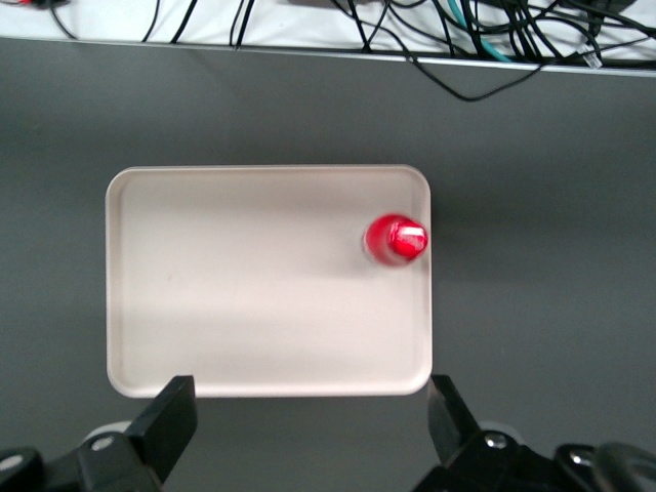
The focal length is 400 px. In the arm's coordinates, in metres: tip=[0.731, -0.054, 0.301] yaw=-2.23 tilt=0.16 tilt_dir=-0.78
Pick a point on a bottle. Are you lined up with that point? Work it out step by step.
Bottle: at (395, 240)
Spot straight below the gripper: (321, 300)
Error right in the picture ~ 0.063 m
Error up in the picture ~ 0.061 m
Picture right, in the arm's axes = (cos(yaw), sin(yaw)) = (cos(-2.23), sin(-2.23)) = (-0.612, -0.790)
Picture up, in the arm's axes = (-sin(yaw), cos(yaw)) = (0.790, -0.612)
Move = error right * picture right + error up * picture up = 0.063 * (-0.612, -0.790) + 0.061 * (0.790, -0.612) = (0.010, -0.087) m
New position = tip + move = (0.731, -0.054) + (0.010, -0.087) = (0.741, -0.141) m
Distance to move = sqrt(0.010**2 + (-0.087)**2) = 0.088 m
Lined up (within 0.02 m)? 0.088 >= 0.02, so no
